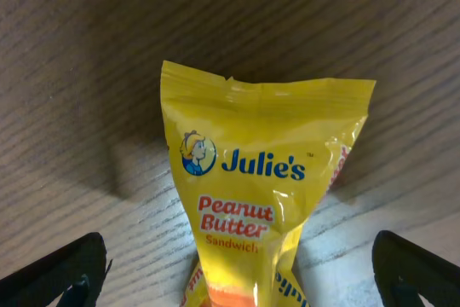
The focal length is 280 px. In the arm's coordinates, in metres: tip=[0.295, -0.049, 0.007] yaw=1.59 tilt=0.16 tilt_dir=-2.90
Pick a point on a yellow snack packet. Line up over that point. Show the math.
Yellow snack packet: pixel (261, 136)
Going straight down, the gripper lands at: (234, 253)
Offset right in the image ~ 0.008 m
Offset up in the image ~ 0.042 m
Image right, in the arm's axes = (cos(yaw), sin(yaw)) = (cos(1.59), sin(1.59)) = (-0.019, 1.000)
Image up, in the arm's axes = (-sin(yaw), cos(yaw)) = (-1.000, -0.019)
Move = offset right * image right + offset up * image up = 0.008 * (-0.019, 1.000) + 0.042 * (-1.000, -0.019) = (-0.042, 0.007) m
New position = tip + move = (0.295, -0.049) + (-0.042, 0.007) = (0.253, -0.042) m
Length of the move = sqrt((-0.042)**2 + 0.007**2) = 0.043 m
Lined up before moving (within 0.02 m)? 0.043 >= 0.02, so no
